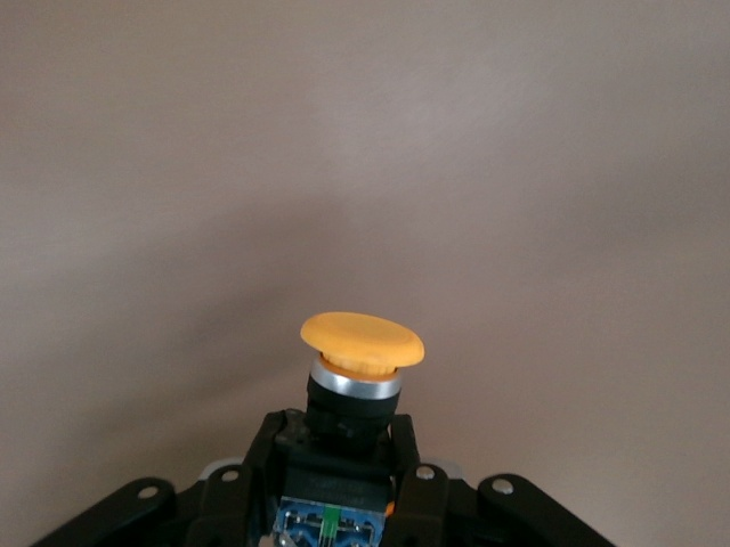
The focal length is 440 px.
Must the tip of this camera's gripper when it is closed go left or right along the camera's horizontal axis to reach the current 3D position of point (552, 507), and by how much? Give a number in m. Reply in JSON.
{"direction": "right", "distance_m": 0.053}

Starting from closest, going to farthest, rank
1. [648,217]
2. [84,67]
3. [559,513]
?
1. [559,513]
2. [84,67]
3. [648,217]

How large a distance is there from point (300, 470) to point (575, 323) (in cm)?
36.2

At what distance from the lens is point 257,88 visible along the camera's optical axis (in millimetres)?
358

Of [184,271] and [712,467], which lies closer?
[184,271]

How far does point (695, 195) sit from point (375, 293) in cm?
30.4

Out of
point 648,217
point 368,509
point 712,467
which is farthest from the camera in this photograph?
point 712,467

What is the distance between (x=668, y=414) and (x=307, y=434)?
1.509 feet

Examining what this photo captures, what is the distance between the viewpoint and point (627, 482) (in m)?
0.467

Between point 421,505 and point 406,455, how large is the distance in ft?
0.084

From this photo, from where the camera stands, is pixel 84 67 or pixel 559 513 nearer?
pixel 559 513

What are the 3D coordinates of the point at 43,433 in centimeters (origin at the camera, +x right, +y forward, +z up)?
(-31.0, 41.8, -15.2)

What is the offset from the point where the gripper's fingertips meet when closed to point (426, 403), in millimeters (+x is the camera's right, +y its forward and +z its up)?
(68, 269, -67)

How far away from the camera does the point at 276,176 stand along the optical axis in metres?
0.376

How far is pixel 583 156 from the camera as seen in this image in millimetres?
384

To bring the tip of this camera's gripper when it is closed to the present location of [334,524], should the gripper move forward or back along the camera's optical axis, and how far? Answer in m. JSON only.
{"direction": "back", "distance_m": 0.034}

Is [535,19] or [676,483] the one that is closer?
[535,19]

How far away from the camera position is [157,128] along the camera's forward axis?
0.362 m

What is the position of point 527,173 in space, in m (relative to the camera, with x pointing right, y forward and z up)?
(0.140, 0.386, 0.089)

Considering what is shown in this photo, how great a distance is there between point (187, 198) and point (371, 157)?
0.527 ft

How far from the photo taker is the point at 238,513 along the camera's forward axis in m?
0.097

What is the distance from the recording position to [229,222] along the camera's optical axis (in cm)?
38.3

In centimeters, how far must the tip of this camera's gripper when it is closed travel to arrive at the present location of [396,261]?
24.8

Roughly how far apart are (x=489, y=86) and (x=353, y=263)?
190mm

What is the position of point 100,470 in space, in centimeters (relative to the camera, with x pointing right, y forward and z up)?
(-26.3, 43.1, -19.2)

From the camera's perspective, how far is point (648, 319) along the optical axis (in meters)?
0.424

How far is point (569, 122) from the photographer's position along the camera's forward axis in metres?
0.377
